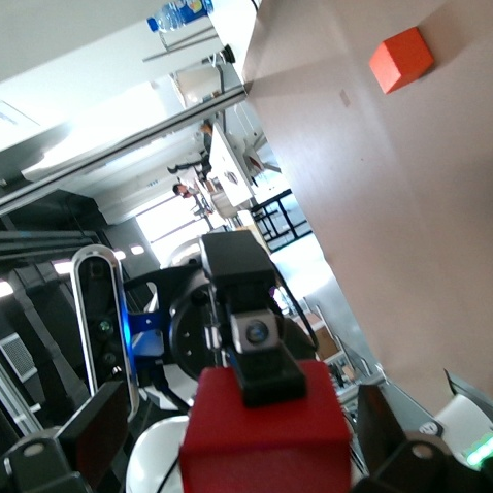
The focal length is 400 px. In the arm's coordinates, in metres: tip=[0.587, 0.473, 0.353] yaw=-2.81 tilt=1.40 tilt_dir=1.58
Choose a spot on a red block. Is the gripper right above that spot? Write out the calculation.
Red block: at (265, 433)
Going straight down, the gripper lands at: (288, 370)
Gap right in the image ~ 0.014 m (measured in the arm's xy plane; from this camera angle, the point appears left of the landing spot)
Gap up in the image ~ 0.024 m (measured in the arm's xy plane; from this camera angle, the point appears below the landing spot)
Image right, in the arm's axes = (cos(yaw), sin(yaw)) = (cos(-2.81), sin(-2.81)) = (-0.946, -0.326)
Image up, in the arm's axes = (-sin(yaw), cos(yaw)) = (0.326, -0.946)
Move = gap right * image right + gap up * image up = 0.014 * (-0.946, -0.326) + 0.024 * (0.326, -0.946) = (-0.005, -0.027) m
Target = tip + move = (0.587, 0.473) + (-0.005, -0.027) = (0.582, 0.446) m
Distance to move = sqrt((-0.005)**2 + (-0.027)**2) = 0.027 m
Lined up (within 0.02 m)? 0.027 >= 0.02, so no
